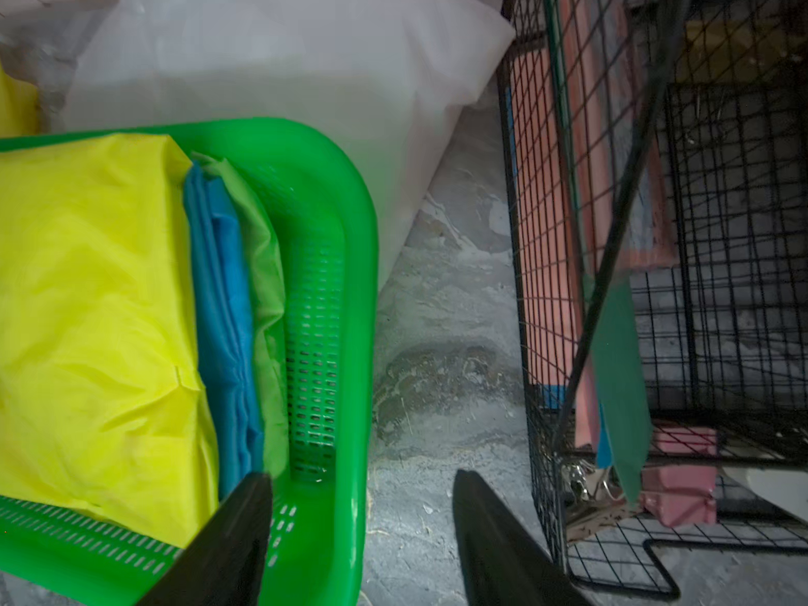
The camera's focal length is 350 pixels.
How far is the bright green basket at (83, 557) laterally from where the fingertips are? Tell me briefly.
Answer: Around 7.3 inches to the left.
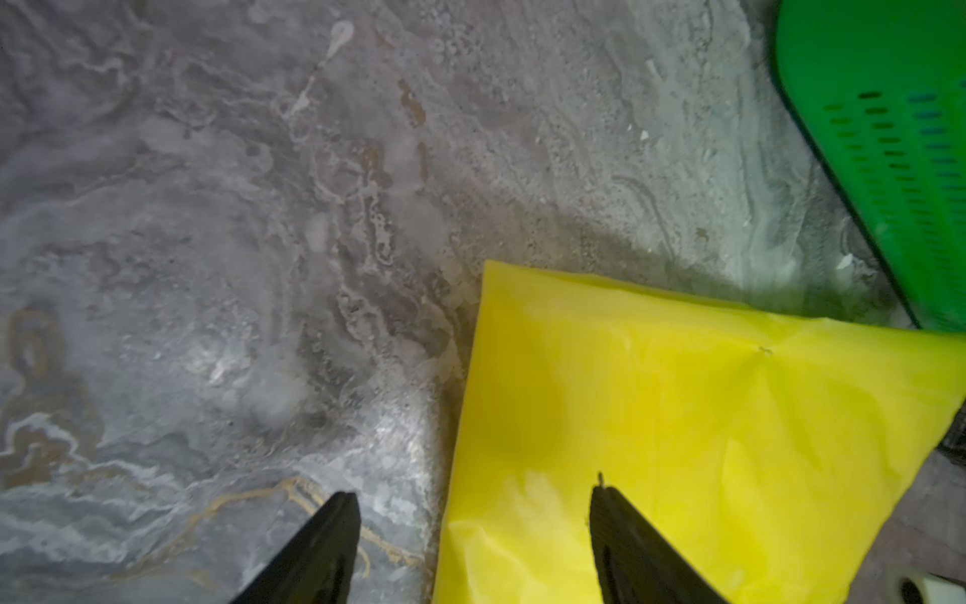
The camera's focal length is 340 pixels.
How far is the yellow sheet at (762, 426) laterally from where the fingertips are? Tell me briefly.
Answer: Around 5.4 inches to the right.
